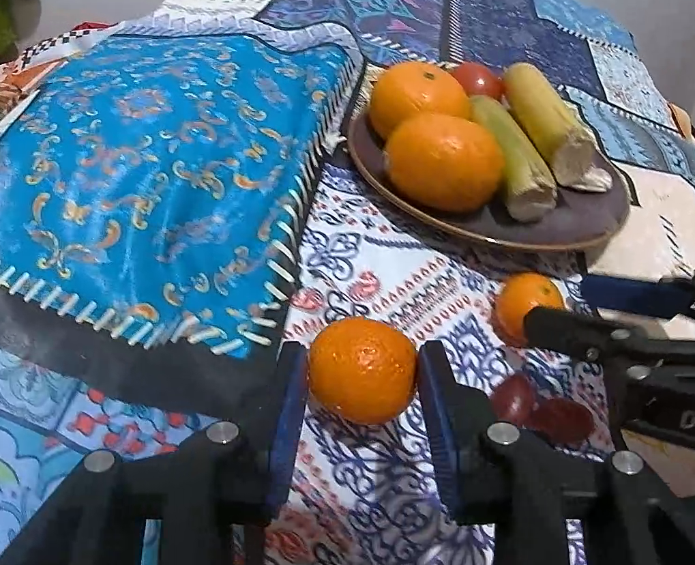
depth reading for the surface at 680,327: 204 millimeters.
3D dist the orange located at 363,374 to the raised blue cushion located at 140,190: 150 millimeters.
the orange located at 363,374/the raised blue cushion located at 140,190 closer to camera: The orange.
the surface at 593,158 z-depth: 210 millimeters.
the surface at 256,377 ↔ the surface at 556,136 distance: 200 millimeters.
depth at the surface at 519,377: 170 millimeters.
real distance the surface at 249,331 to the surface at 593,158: 211 millimeters.
